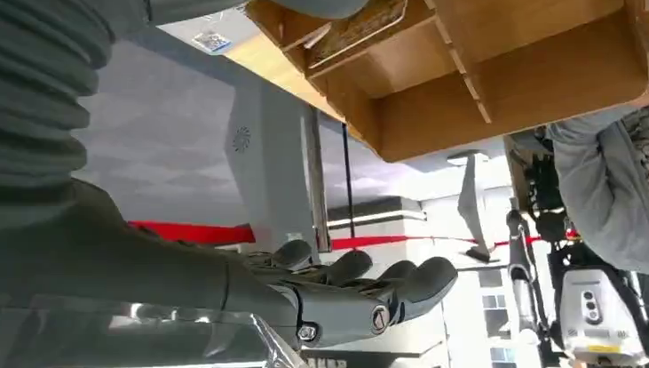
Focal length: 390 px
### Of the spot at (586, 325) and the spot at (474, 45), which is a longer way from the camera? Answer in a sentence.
Comparing the spot at (586, 325) with the spot at (474, 45), the object at greater depth is the spot at (586, 325).

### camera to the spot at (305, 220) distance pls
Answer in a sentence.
The image puts the spot at (305, 220) at a depth of 1.317 metres.

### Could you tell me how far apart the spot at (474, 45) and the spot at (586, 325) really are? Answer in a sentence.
The spot at (474, 45) and the spot at (586, 325) are 1.726 metres apart.

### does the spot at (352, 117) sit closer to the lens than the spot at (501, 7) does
nope

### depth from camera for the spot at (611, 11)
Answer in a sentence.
The estimated depth of the spot at (611, 11) from the camera is 0.251 metres.

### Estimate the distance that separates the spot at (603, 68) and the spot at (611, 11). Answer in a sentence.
The spot at (611, 11) lies at a distance from the spot at (603, 68) of about 0.041 metres.

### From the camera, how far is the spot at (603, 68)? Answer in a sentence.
The camera sees the spot at (603, 68) at a depth of 0.249 metres.

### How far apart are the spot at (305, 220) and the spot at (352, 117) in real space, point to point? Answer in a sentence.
The spot at (352, 117) lies at a distance from the spot at (305, 220) of about 1.027 metres.

